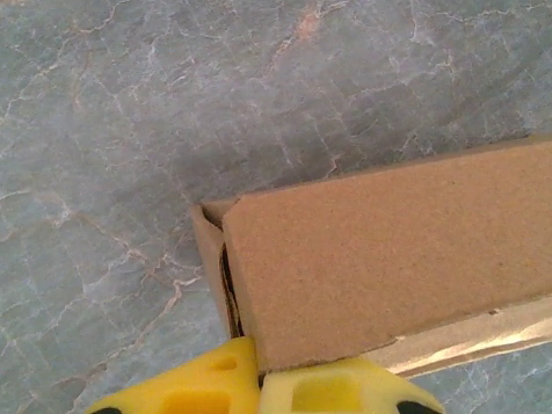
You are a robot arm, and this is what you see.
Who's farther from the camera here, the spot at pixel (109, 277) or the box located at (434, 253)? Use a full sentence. Between the spot at pixel (109, 277) and the box located at (434, 253), the greater distance from the camera belongs to the spot at pixel (109, 277).
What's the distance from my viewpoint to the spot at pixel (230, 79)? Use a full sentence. In this image, the depth of the spot at pixel (230, 79) is roughly 23 centimetres.
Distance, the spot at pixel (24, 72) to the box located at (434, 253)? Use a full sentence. The straight-line distance between the spot at pixel (24, 72) and the box located at (434, 253) is 20 centimetres.
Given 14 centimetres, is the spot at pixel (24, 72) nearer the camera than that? no
